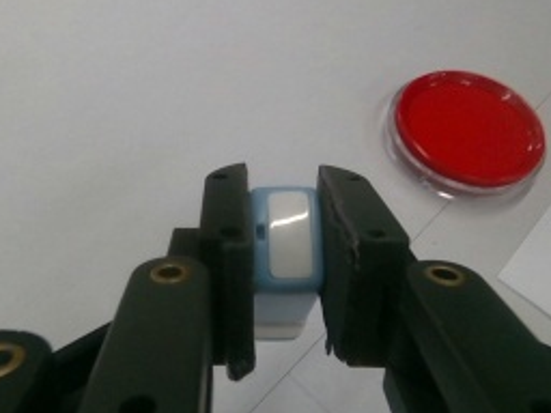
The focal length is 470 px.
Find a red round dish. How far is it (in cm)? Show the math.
Location: (470, 134)
Edges: (394, 132), (541, 132)
Size in the image = 541 - 394 = 147 px
Actual size ≈ 7.6 cm
Depth = focal length × actual size / size in the image = 470 × 7.6 / 147 = 24.3 cm
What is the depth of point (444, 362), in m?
0.065
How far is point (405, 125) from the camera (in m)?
0.231
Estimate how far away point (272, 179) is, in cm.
22.7
